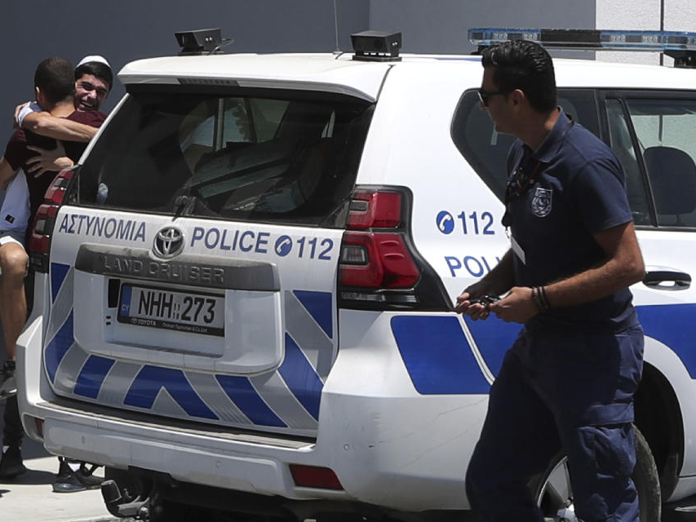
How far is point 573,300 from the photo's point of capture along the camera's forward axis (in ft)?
24.5

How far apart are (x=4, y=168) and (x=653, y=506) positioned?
188 inches

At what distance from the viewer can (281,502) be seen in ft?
28.4

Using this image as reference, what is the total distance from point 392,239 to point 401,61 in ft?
2.98

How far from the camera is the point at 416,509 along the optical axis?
335 inches

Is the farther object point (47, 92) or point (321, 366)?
point (47, 92)

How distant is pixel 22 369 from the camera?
31.8ft

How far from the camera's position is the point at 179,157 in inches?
367

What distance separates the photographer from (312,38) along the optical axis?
1973 cm

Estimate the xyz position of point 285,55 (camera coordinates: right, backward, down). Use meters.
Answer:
(-0.22, -10.06, -0.71)

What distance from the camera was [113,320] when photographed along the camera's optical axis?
9.15m

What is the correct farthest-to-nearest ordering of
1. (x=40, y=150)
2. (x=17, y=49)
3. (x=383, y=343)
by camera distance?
(x=17, y=49) → (x=40, y=150) → (x=383, y=343)

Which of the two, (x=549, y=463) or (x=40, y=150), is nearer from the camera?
(x=549, y=463)

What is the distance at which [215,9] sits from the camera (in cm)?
2082

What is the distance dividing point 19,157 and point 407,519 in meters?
4.58

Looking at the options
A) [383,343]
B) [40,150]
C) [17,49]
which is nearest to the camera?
[383,343]

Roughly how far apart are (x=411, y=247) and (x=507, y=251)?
0.28 m

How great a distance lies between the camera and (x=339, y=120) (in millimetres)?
8719

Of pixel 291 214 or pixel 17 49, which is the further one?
pixel 17 49

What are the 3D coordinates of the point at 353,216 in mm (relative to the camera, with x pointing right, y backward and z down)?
(16, -8328, -127)

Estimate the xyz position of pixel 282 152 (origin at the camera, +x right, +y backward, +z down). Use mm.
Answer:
(-200, -8929, -332)

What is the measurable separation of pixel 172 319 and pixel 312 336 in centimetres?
70

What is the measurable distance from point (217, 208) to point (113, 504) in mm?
1186
